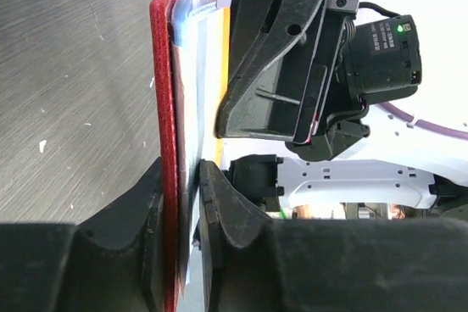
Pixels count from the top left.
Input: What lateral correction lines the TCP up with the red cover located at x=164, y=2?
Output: left 0.3 cm
